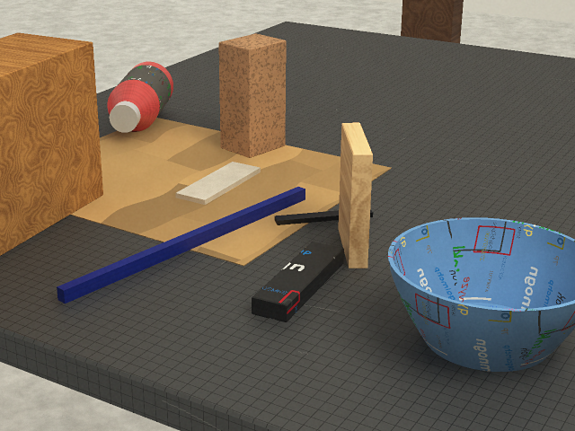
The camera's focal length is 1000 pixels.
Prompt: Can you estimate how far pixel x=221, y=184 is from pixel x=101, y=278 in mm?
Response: Around 213 mm.

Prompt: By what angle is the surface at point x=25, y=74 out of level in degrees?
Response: Around 90 deg.

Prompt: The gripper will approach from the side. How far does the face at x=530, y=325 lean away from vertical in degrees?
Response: Around 19 deg.

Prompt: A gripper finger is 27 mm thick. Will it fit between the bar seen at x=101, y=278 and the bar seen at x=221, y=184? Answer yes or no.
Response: Yes.

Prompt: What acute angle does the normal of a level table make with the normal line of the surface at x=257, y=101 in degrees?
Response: Around 90 deg.

